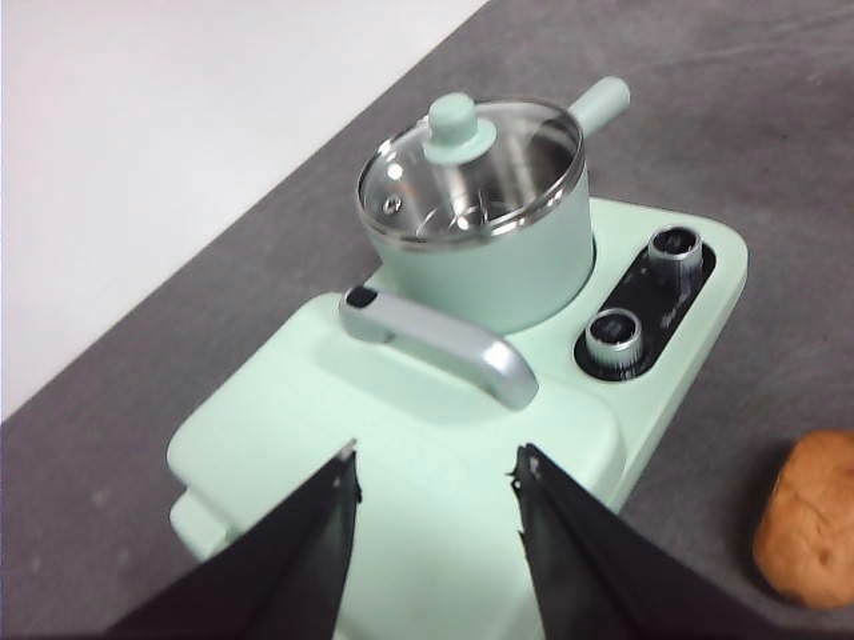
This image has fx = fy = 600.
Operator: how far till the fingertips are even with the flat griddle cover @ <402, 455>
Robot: Around 6.8 inches.
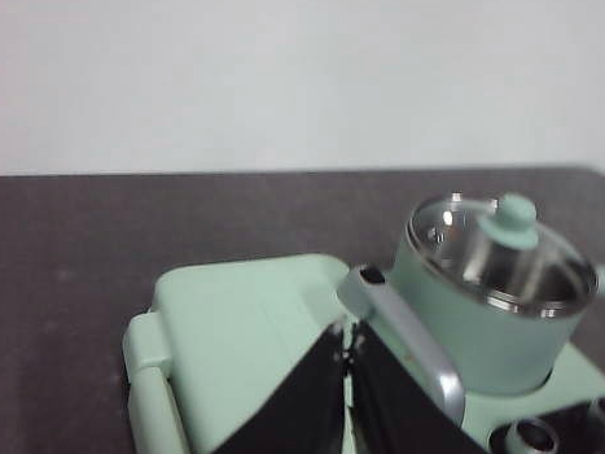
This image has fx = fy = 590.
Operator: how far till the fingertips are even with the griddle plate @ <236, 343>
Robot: Around 9.0 inches.
